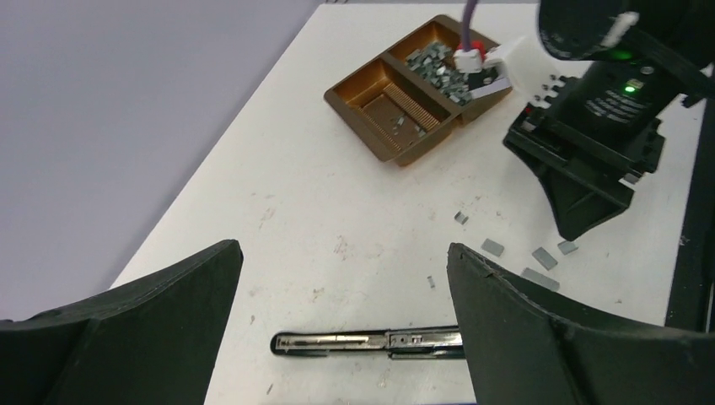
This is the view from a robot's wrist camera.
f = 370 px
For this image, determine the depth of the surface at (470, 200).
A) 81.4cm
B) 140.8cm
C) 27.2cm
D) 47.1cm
D)
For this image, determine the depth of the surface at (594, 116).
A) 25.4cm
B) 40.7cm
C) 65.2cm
A)
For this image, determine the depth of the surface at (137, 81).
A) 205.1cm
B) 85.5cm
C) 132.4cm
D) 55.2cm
D)
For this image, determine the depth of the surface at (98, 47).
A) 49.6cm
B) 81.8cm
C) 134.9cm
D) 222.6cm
A)
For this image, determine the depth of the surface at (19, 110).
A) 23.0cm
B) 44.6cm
B)
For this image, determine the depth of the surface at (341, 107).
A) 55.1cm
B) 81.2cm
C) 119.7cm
A)
